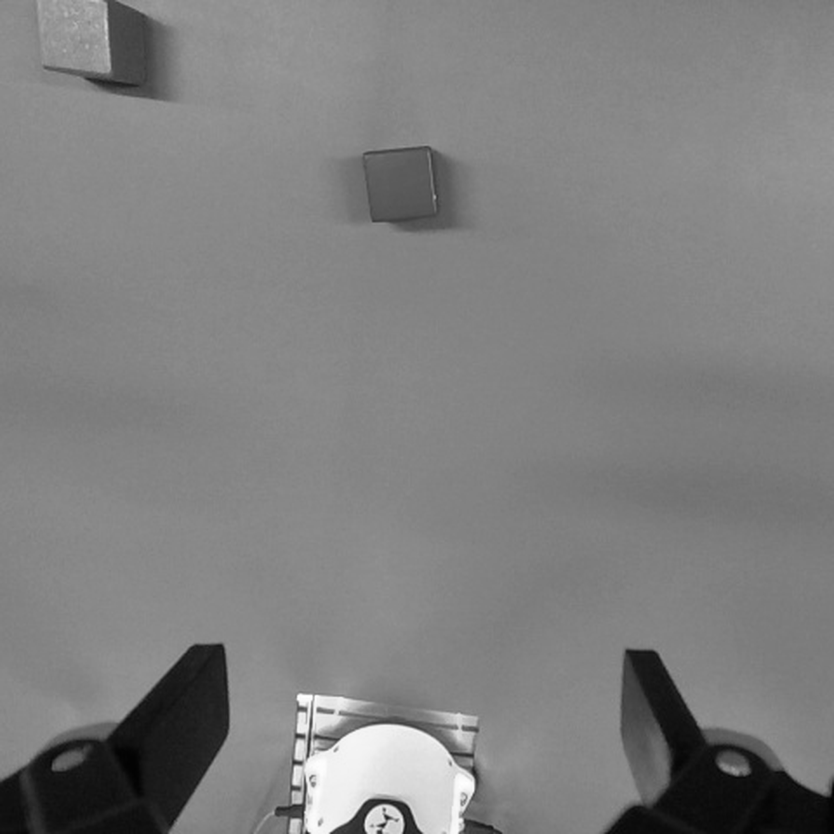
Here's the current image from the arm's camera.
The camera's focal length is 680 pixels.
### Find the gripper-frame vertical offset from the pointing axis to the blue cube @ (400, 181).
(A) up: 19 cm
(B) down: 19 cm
A

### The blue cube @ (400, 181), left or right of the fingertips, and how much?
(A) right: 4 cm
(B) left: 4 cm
B

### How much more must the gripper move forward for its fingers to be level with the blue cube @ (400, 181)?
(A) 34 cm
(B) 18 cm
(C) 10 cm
A

